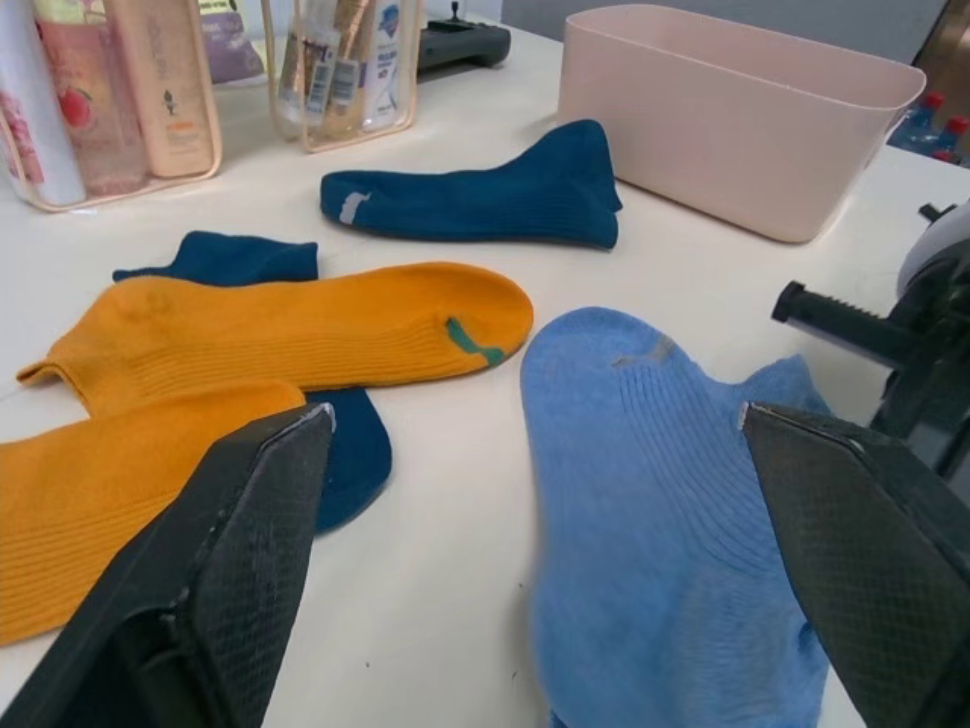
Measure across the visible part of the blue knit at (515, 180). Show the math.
Real size ~ 18.5 cm
Endpoints: (338, 172), (615, 185)
Size in pixels = sqrt((615 - 338)**2 + (185 - 172)**2) = 277 px
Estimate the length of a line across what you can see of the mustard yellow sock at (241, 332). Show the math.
Real size ~ 21.2 cm
Endpoints: (49, 353), (529, 303)
Size in pixels = sqrt((529 - 49)**2 + (353 - 303)**2) = 483 px
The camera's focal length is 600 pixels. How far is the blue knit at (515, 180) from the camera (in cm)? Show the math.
Depth = focal length * real size / size in pixels = 600 * 18.5 / 277 = 40.1 cm
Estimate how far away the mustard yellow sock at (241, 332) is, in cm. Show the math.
Depth = focal length * real size / size in pixels = 600 * 21.2 / 483 = 26.3 cm
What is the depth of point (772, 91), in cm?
36.2
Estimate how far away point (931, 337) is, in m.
0.19
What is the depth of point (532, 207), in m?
0.38
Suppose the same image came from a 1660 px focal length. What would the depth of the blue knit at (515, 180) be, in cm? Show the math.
Depth = focal length * real size / size in pixels = 1660 * 18.5 / 277 = 110.9 cm
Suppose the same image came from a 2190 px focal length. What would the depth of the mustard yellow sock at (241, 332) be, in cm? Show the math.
Depth = focal length * real size / size in pixels = 2190 * 21.2 / 483 = 96.1 cm
